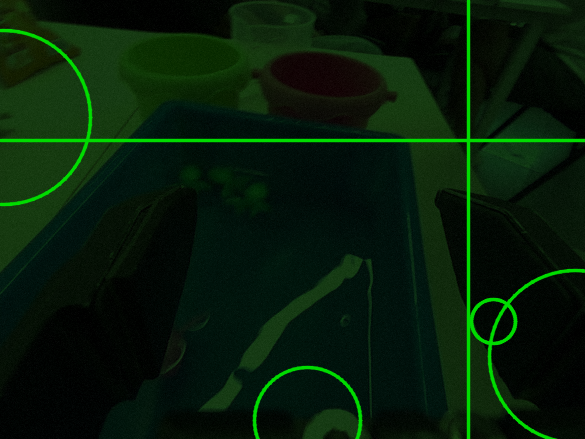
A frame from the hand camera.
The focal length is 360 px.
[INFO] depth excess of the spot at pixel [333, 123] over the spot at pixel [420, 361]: 154 millimetres
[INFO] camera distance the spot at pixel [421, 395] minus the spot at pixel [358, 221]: -165 millimetres
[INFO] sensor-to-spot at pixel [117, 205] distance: 72 millimetres
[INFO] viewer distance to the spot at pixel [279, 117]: 273 millimetres
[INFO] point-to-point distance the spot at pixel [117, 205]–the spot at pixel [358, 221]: 230 millimetres
